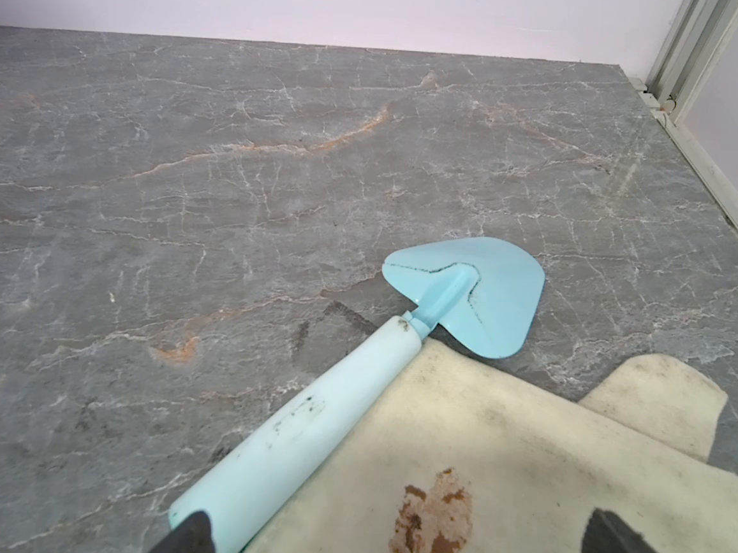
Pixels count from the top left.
Taking 27 cm as the threshold, is the surface at (333, 36) beyond it from the camera?
Yes

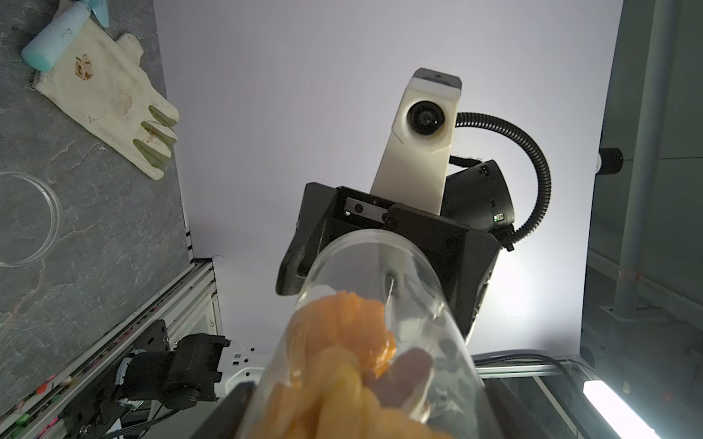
Taking 120 cm as the threshold, is the surface at (249, 203) beyond it from the camera?
No

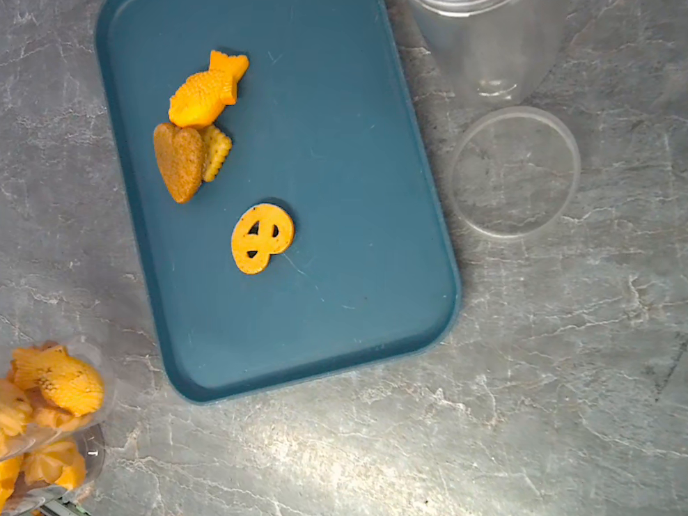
Taking 50 cm as the threshold, is the surface at (75, 377) beyond it from the camera?
No

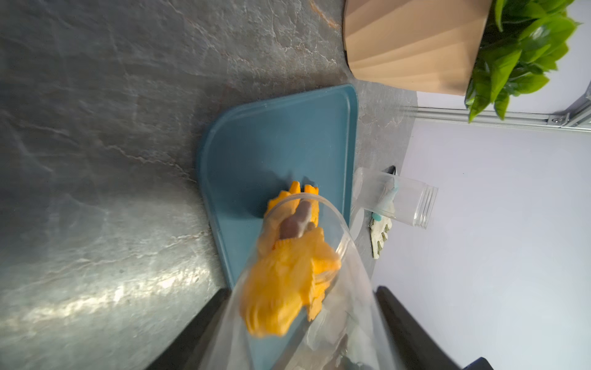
Taking 40 cm as the threshold, is the surface at (475, 270) beyond it from the camera?
Yes

